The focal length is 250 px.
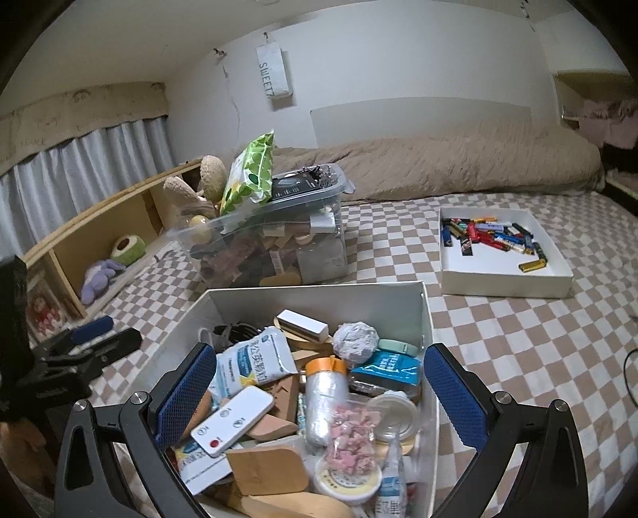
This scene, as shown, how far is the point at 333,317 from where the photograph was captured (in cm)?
30.9

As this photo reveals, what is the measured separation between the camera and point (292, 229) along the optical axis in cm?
44.7

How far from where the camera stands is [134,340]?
0.455ft

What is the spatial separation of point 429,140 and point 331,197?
67.5 cm

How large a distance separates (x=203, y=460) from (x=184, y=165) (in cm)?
117.0

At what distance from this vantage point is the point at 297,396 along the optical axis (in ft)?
0.730

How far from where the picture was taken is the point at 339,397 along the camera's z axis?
0.192 metres

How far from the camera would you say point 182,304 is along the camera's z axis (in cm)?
54.0

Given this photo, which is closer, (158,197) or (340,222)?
(340,222)

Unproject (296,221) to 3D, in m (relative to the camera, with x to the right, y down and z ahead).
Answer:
(-0.045, -0.095, 0.437)

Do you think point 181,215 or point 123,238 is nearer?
point 181,215

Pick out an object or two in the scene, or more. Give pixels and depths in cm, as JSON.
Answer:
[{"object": "round cream tin", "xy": [347, 480], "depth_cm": 12.9}, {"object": "orange-capped bottle", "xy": [325, 394], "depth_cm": 19.6}, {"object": "blue pouch", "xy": [388, 365], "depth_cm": 22.3}]

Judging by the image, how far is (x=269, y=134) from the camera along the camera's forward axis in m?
0.421

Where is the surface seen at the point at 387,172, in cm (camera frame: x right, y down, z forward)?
(24.1, -36.6, 81.6)

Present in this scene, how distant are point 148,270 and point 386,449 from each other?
90.8 cm

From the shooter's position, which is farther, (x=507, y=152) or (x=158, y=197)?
(x=158, y=197)

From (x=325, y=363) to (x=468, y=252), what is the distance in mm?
412

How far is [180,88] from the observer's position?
0.954 meters
